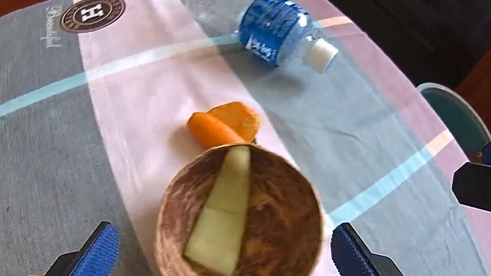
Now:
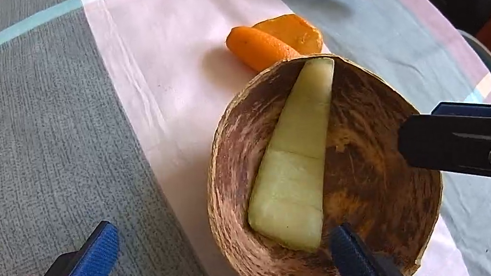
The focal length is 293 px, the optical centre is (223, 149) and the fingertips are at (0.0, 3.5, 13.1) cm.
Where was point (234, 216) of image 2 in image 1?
[175, 249]
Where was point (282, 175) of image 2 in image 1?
[211, 224]
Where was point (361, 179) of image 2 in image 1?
[274, 230]
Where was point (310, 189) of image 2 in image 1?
[231, 235]
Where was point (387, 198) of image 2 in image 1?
[290, 245]
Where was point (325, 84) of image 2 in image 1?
[243, 164]
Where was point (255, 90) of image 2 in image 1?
[193, 167]
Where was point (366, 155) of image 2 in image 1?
[278, 213]
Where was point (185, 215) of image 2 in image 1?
[145, 246]
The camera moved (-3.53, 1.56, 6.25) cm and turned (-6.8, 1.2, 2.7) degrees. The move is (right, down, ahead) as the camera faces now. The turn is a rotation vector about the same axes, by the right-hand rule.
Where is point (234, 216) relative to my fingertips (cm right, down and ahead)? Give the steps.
In image 1: (175, 249)
Lens distortion: small
Without the rotation = (175, 249) rotated by (6.8, -1.2, -2.7) degrees = (174, 214)
Parallax in x = 174 - 234 = -60 px
Pixels from centre = 174 - 223 = -49 px
Depth = (focal length * move right - pixels from centre * move ahead) / parallax = (293 * (-3.53) - (-49) * 6.25) / (-60) = (-1034.29 - (-306.25)) / (-60) = -728.04 / (-60) = 12.1 cm
Right of the camera = (x - centre x) * depth / focal length = (234 - 223) * 12.1 / 293 = 0.5 cm
Down from the camera = (y - centre y) * depth / focal length = (216 - 149) * 12.1 / 293 = 2.8 cm
Offset = (right, down, depth) - fingertips = (0.5, 2.8, 12.1) - (0.0, 3.5, 13.1) = (0.5, -0.7, -1.0) cm
Would closing now pinch that exact spot? yes
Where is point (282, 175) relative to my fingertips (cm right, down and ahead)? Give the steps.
In image 1: (211, 224)
Lens distortion: small
Without the rotation = (211, 224) rotated by (6.8, -1.2, -2.7) degrees = (208, 189)
Parallax in x = 208 - 282 = -74 px
Pixels from centre = 208 - 223 = -15 px
Depth = (focal length * move right - pixels from centre * move ahead) / parallax = (293 * (-3.53) - (-15) * 6.25) / (-74) = (-1034.29 - (-93.75)) / (-74) = -940.54 / (-74) = 12.7 cm
Right of the camera = (x - centre x) * depth / focal length = (282 - 223) * 12.7 / 293 = 2.6 cm
Down from the camera = (y - centre y) * depth / focal length = (175 - 149) * 12.7 / 293 = 1.1 cm
Offset = (right, down, depth) - fingertips = (2.6, 1.1, 12.7) - (0.0, 3.5, 13.1) = (2.6, -2.4, -0.4) cm
Would closing now pinch that exact spot? no
